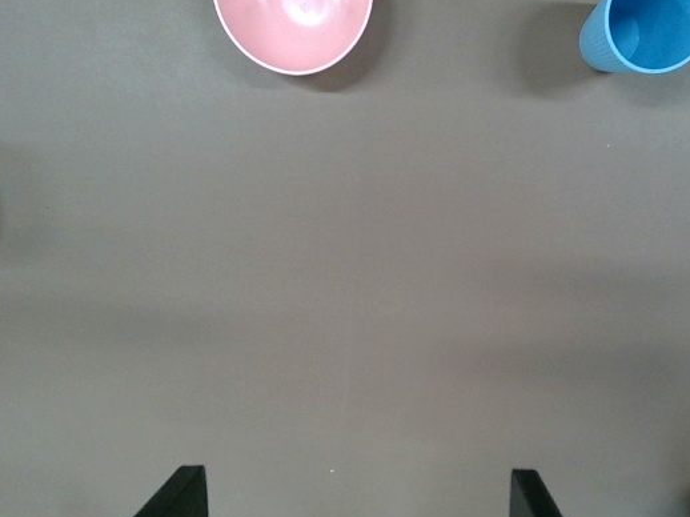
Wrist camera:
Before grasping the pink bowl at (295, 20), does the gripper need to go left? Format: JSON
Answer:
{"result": true}
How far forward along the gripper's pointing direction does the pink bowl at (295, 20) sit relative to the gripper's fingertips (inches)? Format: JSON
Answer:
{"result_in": 13.3}
